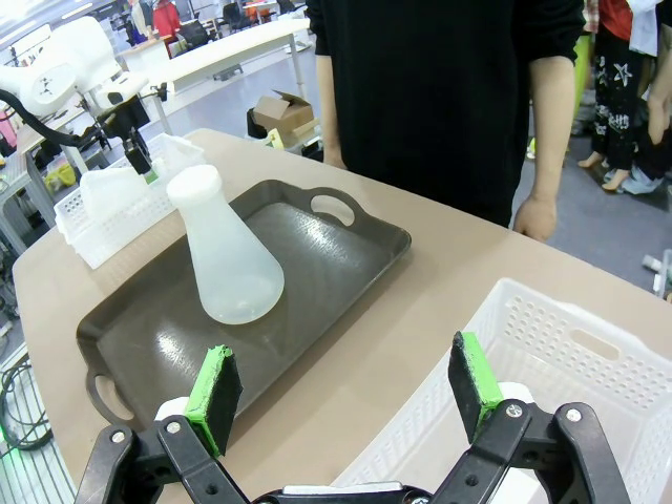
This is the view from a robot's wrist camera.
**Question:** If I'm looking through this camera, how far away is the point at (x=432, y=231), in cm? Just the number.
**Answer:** 48.2

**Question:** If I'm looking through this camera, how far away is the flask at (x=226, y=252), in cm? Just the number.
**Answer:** 36.7

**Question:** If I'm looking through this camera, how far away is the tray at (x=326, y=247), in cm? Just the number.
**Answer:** 49.2

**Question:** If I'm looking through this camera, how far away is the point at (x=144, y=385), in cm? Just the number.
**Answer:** 38.5

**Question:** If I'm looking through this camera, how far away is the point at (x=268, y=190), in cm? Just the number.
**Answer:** 58.0

